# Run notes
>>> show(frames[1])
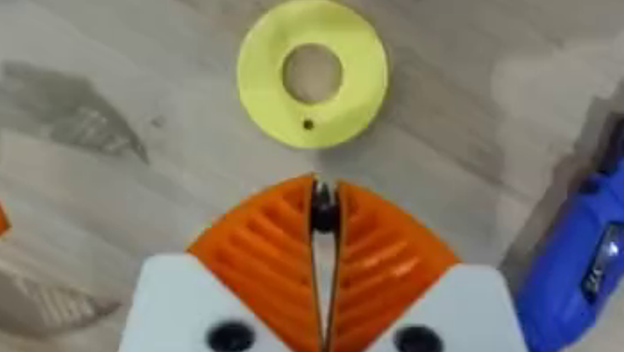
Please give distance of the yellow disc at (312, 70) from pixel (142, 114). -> My estimate is 11.0cm.
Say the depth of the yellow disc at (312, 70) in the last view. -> Maybe 39.1cm.
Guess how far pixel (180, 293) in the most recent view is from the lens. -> About 14.9cm from the camera.
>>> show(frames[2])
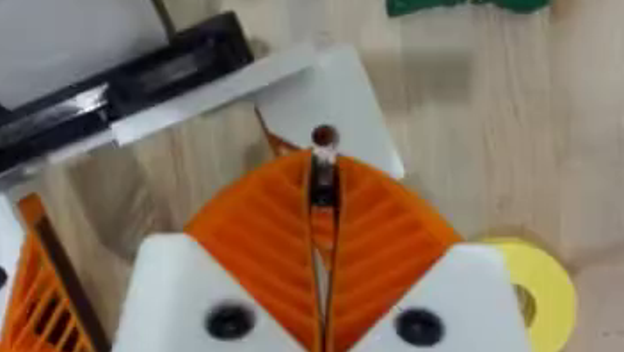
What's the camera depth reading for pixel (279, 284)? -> It's roughly 15.5cm from the lens.
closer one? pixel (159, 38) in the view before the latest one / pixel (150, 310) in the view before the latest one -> It looks like pixel (150, 310) in the view before the latest one is nearer.
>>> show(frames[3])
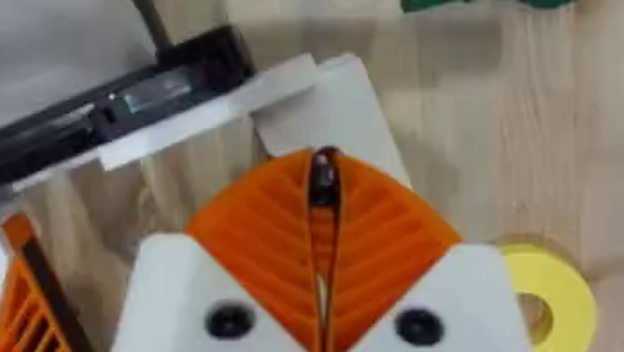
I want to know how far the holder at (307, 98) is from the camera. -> 21.1cm.
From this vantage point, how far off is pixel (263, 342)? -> I'd estimate 13.6cm.
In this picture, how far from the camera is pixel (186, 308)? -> Looks like 14.1cm.
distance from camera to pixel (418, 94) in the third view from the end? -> 39.4cm from the camera.
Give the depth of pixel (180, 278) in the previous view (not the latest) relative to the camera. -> 15.3cm.
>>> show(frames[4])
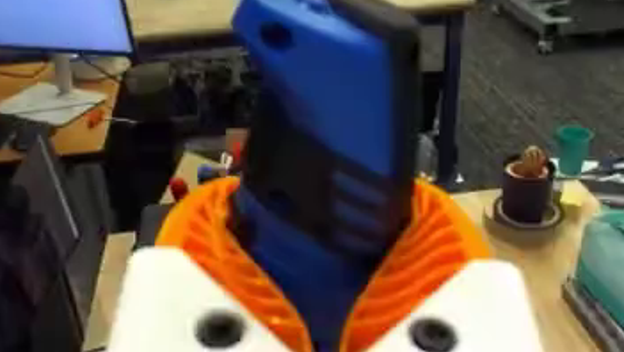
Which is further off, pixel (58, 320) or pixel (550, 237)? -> It's pixel (550, 237).
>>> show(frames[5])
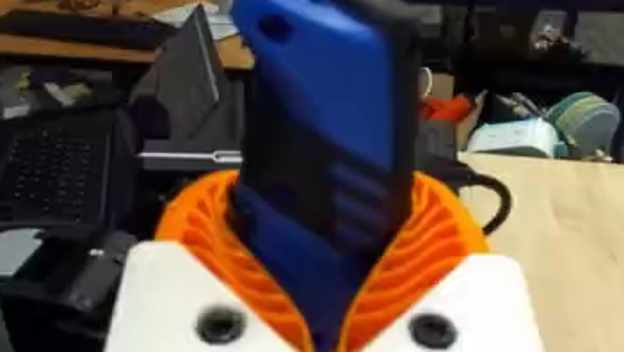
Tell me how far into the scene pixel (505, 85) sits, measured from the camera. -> Depth: 241.3cm.
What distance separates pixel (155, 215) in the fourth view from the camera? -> About 98.3cm from the camera.
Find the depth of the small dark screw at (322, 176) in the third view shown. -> Maybe 18.4cm.
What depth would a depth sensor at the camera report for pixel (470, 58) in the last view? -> Around 245.0cm.
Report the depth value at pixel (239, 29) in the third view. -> That's 37.7cm.
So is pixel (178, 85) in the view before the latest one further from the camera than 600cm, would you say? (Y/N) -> N
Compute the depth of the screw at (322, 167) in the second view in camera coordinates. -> Depth: 18.8cm.
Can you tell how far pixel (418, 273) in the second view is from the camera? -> Approximately 16.0cm.
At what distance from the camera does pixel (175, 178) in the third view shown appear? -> 39.6cm from the camera.
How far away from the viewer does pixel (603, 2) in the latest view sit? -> It's 213.3cm away.
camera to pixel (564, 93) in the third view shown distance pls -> Its depth is about 38.6cm.
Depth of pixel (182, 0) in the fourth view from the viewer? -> The camera is 243.8cm from pixel (182, 0) in the fourth view.
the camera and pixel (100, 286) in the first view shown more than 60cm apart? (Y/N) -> N
